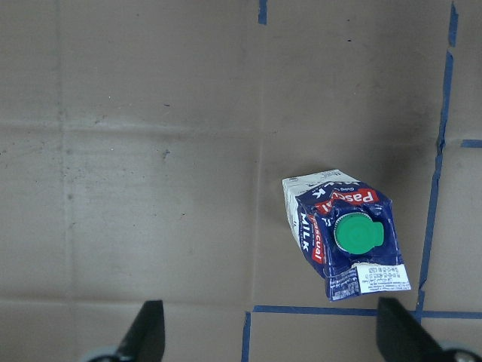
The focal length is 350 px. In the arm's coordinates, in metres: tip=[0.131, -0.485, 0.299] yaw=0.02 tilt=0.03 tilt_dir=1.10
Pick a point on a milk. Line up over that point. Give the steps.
Milk: at (343, 234)
Where the gripper would land: (251, 207)
Offset right in the image ≈ 0.067 m
Offset up in the image ≈ 0.006 m (measured parallel to the ground, though from here the point appears below the landing spot)
Image right, in the arm's axes = (cos(yaw), sin(yaw)) = (cos(0.02), sin(0.02)) = (1.000, 0.020)
Image up, in the arm's axes = (-sin(yaw), cos(yaw)) = (-0.020, 1.000)
Move = offset right × image right + offset up × image up = 0.067 × (1.000, 0.020) + 0.006 × (-0.020, 1.000) = (0.067, 0.007) m
Goal = tip + move = (0.131, -0.485) + (0.067, 0.007) = (0.198, -0.478) m
Length of the move = √(0.067² + 0.007²) = 0.067 m
Lined up to begin with (within 0.02 m)? 0.067 ≥ 0.02, so no
